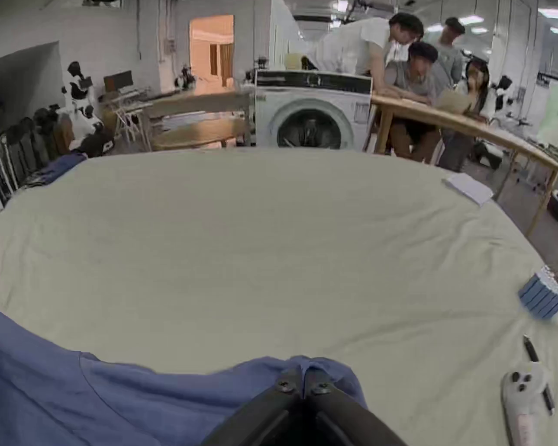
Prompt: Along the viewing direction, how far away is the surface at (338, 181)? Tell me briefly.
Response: Roughly 614 mm.

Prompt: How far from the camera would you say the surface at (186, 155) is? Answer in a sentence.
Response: Its depth is about 835 mm.

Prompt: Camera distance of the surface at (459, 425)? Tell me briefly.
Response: Estimated at 153 mm.

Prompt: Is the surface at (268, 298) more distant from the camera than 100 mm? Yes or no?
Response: yes

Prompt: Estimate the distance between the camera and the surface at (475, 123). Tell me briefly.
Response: 1186 mm, roughly.

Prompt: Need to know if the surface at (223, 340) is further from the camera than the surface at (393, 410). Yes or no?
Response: yes

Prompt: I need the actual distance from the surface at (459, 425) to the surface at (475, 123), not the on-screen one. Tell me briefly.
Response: Close to 1730 mm.

